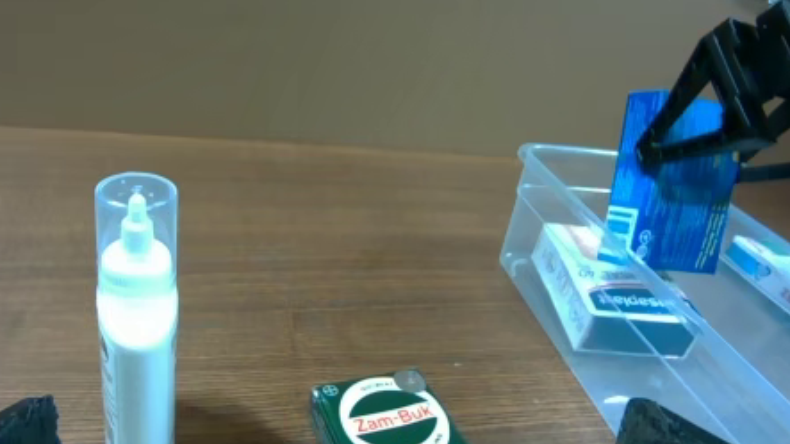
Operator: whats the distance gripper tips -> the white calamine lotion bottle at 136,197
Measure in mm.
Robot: 137
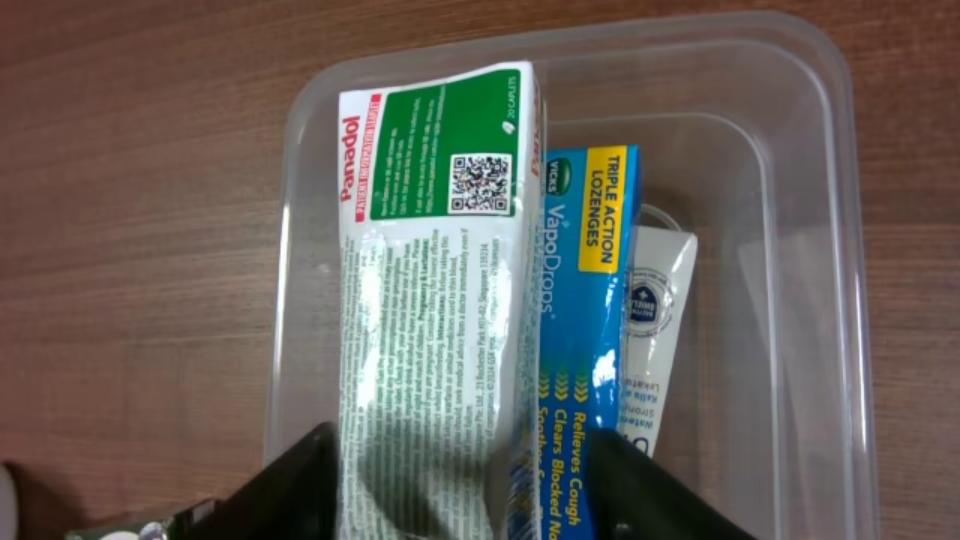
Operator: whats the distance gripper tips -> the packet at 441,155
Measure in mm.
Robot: 61
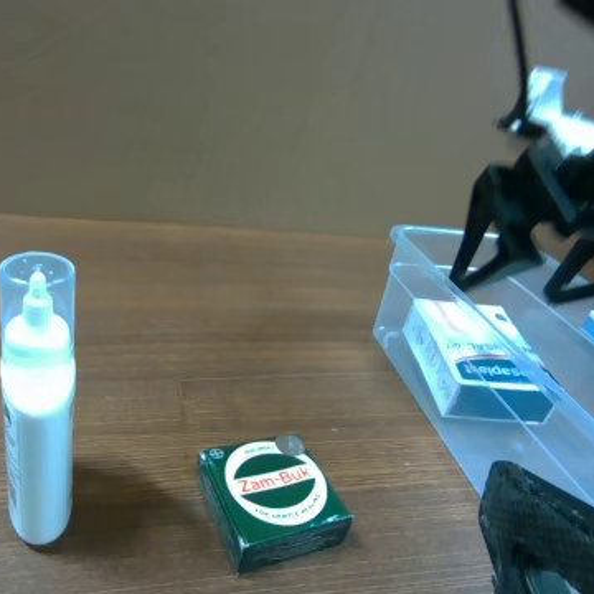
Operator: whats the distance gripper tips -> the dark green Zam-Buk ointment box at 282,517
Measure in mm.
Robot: 191
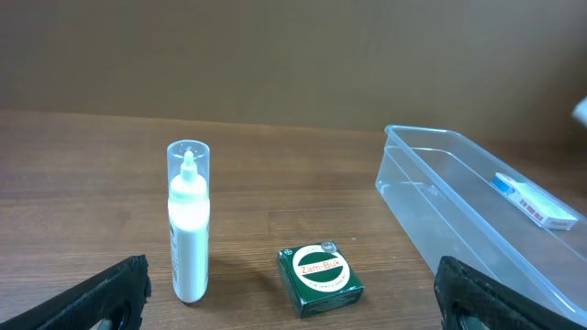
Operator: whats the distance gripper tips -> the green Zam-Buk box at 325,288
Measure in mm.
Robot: 190
